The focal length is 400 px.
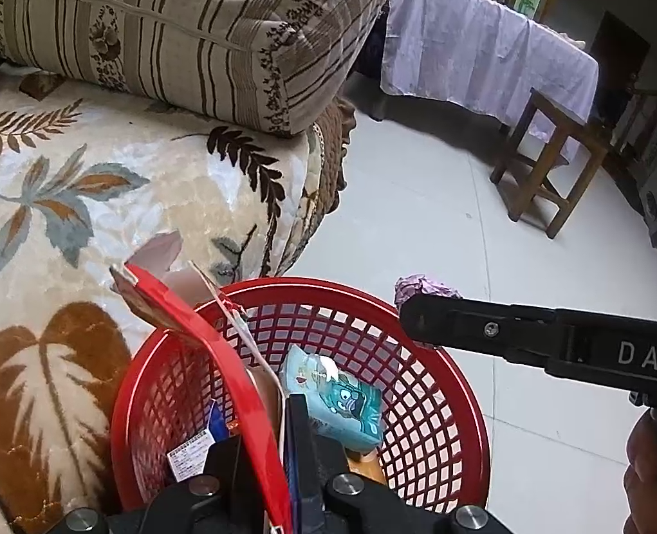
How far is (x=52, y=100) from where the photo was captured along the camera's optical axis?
40.6 cm

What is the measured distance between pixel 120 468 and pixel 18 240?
0.621 feet

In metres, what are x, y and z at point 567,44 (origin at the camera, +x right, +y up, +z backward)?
(1.089, 0.997, -1.313)

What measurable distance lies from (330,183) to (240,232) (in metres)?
0.318

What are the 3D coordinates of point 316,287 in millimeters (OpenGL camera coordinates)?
(-8, -14, -259)

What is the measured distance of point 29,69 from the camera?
48.8cm

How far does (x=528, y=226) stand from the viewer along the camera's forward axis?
4.782ft

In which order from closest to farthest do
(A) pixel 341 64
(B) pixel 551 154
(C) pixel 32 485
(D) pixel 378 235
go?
(C) pixel 32 485, (A) pixel 341 64, (D) pixel 378 235, (B) pixel 551 154

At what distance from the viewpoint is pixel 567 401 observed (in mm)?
842

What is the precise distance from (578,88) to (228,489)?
2009 millimetres

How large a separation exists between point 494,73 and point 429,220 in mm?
897

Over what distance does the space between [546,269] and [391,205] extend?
61.5cm

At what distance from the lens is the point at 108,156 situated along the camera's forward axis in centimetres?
32.3

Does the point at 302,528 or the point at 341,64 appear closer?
the point at 302,528

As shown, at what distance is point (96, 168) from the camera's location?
0.304 m

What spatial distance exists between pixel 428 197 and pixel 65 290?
4.215 ft

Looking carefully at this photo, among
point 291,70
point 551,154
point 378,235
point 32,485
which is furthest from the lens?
point 551,154

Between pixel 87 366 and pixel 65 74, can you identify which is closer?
pixel 87 366

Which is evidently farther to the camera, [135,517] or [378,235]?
[378,235]

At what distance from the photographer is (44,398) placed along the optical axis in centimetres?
16.0

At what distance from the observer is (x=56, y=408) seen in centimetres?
16.1

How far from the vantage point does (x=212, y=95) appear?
0.385 metres

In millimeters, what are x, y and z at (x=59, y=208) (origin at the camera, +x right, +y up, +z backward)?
(-207, 51, -255)
